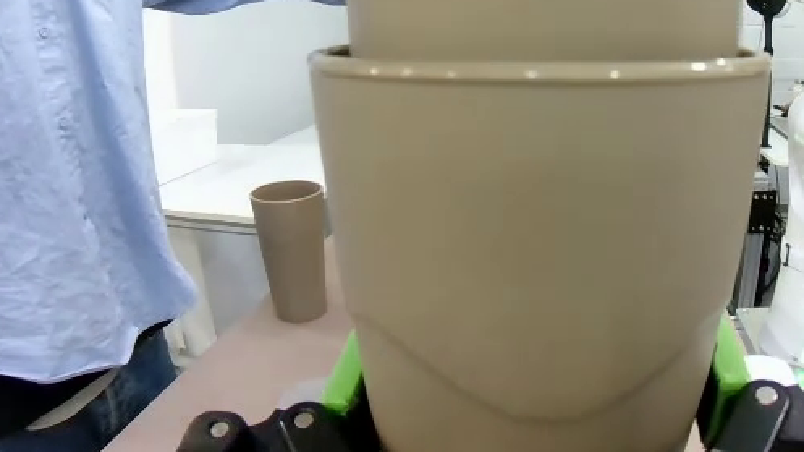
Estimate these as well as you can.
- Check the length of the tall tan kraft-paper cup at column 288, row 208.
- ~17.2 cm
- How far back from the lens is the tall tan kraft-paper cup at column 288, row 208?
- ~62.8 cm
